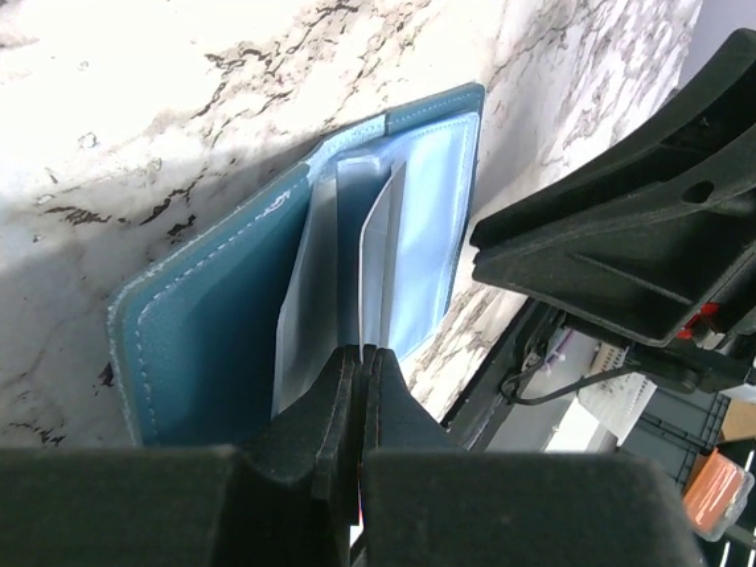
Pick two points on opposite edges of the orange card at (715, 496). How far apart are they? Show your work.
True size ~ 23.4 cm
Opposite edges: (692, 482), (740, 513)
Size in the image = sqrt((740 - 692)**2 + (513 - 482)**2) = 57 px
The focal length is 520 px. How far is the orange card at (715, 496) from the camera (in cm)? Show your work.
Depth = focal length * true size / size in the image = 520 * 23.4 / 57 = 213.5 cm
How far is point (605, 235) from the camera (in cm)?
18.2
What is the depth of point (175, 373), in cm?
10.6
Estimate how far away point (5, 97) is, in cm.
7.4
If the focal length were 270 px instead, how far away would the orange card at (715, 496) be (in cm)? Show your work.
Depth = focal length * true size / size in the image = 270 * 23.4 / 57 = 110.8 cm
